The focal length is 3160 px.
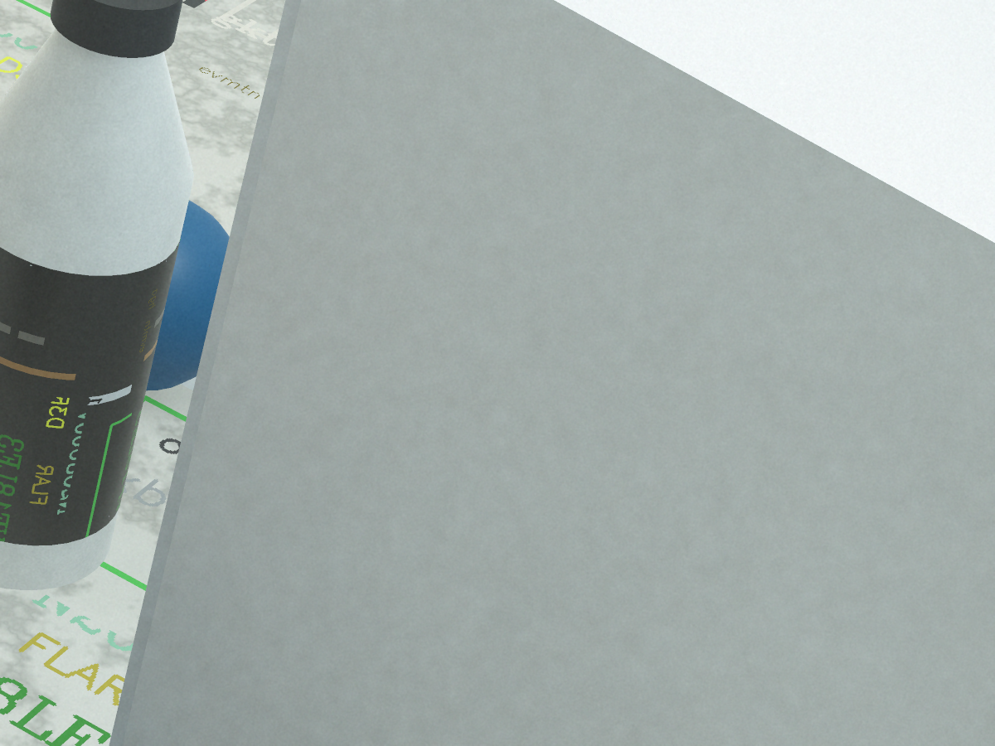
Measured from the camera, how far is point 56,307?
0.766m

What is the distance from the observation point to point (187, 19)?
1.083 meters

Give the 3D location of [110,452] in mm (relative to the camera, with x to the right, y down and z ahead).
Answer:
(-98, 20, 803)

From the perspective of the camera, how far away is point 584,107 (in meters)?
0.472

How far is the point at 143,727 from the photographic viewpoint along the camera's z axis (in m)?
0.577

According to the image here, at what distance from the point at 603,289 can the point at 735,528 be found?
42 millimetres

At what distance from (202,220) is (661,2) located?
0.417 meters

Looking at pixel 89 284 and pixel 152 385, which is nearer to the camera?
pixel 89 284

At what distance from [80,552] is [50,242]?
0.326 ft

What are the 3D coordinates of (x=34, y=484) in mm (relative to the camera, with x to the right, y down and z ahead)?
(-117, 28, 796)

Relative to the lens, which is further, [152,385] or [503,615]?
[152,385]

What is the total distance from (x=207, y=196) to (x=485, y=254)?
51.0cm

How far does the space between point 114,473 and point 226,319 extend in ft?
0.947

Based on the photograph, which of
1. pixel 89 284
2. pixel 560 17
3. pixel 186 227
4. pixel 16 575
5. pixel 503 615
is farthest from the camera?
pixel 186 227

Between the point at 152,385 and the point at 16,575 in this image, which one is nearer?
the point at 16,575

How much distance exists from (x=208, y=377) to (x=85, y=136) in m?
0.219

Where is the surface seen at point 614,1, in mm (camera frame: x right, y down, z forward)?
(18, -56, 473)

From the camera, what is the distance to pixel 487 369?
501 mm

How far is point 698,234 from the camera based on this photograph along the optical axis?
46.8 centimetres

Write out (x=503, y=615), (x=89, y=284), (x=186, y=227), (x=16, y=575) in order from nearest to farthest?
(x=503, y=615) → (x=89, y=284) → (x=16, y=575) → (x=186, y=227)

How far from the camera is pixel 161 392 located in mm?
902

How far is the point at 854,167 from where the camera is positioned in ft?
1.474

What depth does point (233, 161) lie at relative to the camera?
3.328 ft
